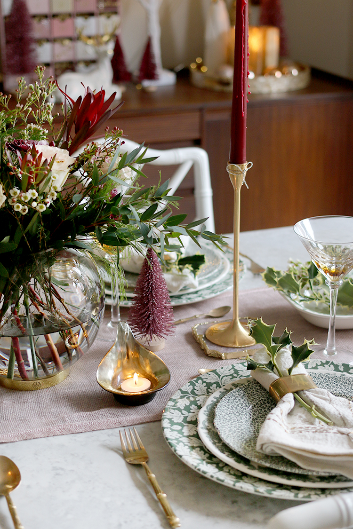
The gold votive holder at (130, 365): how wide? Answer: About 100mm
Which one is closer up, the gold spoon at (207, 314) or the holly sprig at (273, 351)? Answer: The holly sprig
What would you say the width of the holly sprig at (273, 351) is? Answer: About 78mm
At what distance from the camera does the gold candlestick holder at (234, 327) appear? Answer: About 1168mm
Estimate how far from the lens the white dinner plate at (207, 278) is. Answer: About 1311mm
